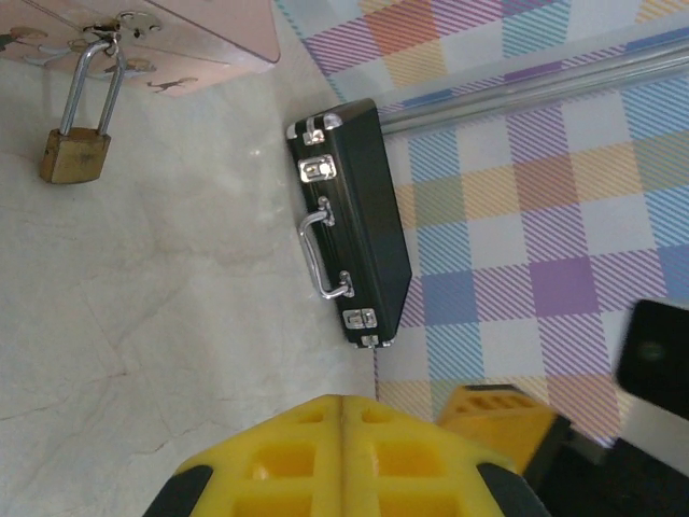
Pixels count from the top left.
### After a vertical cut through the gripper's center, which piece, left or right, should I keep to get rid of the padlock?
right

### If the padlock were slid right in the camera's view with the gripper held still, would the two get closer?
yes

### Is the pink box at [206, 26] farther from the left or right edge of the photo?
right

